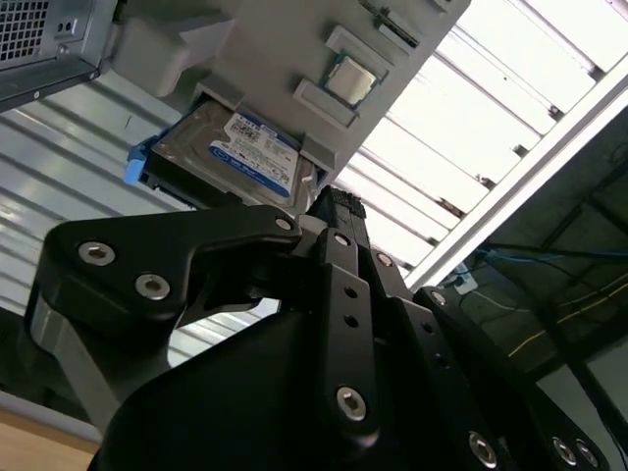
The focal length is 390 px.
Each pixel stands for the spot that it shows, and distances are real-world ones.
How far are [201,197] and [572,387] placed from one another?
6.227 ft

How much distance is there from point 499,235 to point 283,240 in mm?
1395

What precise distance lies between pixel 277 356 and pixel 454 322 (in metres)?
0.057

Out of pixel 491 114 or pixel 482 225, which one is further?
pixel 482 225

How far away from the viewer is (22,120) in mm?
360

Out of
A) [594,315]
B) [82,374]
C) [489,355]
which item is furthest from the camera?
[594,315]

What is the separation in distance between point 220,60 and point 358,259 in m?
0.257

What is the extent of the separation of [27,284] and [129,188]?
0.205m

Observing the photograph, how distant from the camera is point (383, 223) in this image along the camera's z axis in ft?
1.320

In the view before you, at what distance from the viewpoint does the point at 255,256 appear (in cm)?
10.6

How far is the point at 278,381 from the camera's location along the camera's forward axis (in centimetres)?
7.1

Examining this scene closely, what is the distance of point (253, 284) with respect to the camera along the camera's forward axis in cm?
10.8

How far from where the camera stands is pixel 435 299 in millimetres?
117

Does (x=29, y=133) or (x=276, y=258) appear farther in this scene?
(x=29, y=133)

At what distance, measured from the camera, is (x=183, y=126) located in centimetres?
24.2

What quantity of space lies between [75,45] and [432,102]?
0.294 meters

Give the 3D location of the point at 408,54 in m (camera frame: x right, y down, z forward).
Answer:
(0.076, -0.142, 0.306)

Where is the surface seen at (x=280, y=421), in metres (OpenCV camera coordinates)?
(-0.005, 0.031, 0.063)

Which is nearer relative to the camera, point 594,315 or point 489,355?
point 489,355

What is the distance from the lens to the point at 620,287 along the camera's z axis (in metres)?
1.416

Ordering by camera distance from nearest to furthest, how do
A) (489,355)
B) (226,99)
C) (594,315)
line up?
(489,355), (226,99), (594,315)

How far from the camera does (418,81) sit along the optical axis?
328mm

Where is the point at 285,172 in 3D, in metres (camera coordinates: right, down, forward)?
(-0.019, -0.044, 0.279)
